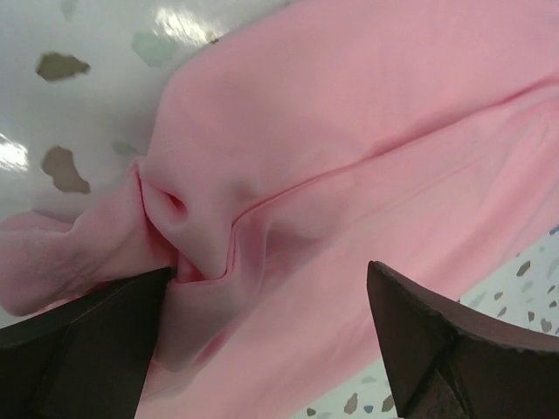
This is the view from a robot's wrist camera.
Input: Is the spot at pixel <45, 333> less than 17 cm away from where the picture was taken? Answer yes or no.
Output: Yes
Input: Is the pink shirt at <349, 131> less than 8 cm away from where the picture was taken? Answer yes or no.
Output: No
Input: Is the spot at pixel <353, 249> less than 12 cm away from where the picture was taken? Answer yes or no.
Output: No
